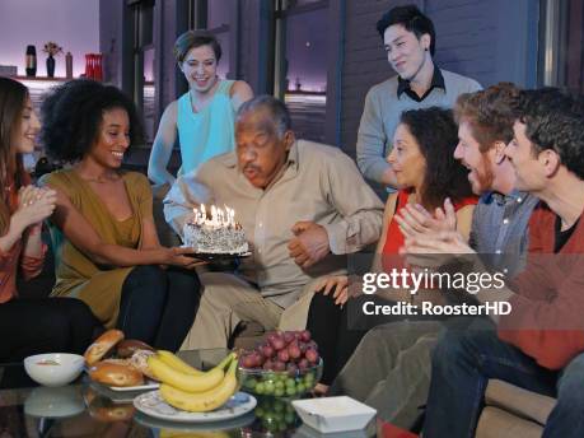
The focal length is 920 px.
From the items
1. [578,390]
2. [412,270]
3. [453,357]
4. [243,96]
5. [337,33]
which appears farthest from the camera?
[337,33]

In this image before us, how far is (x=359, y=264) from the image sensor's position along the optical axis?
3.39 m

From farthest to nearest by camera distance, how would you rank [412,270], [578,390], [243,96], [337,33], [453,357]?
[337,33]
[243,96]
[412,270]
[453,357]
[578,390]

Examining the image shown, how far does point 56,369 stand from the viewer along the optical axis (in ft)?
7.98

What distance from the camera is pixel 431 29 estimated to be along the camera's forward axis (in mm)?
4120

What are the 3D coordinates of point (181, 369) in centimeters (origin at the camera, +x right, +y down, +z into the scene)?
(-27, 36, 222)

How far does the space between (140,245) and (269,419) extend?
1473mm

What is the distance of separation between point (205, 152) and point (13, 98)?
165 centimetres

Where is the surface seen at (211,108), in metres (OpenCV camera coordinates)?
(-0.40, -0.55, 4.63)

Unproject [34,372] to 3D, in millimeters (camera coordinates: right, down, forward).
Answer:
(-682, 407, 2439)

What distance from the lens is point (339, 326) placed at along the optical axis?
3.01 meters

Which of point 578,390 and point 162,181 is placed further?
point 162,181

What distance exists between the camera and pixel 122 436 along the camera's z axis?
81.9 inches

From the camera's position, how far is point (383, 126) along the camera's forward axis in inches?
167

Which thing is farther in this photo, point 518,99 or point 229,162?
point 229,162

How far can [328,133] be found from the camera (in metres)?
6.01

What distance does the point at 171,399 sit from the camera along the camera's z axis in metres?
2.16

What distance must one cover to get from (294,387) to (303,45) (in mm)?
4697

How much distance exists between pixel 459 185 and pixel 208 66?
196cm

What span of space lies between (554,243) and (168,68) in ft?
23.9

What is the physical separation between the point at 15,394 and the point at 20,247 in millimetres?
824

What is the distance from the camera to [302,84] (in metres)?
6.76
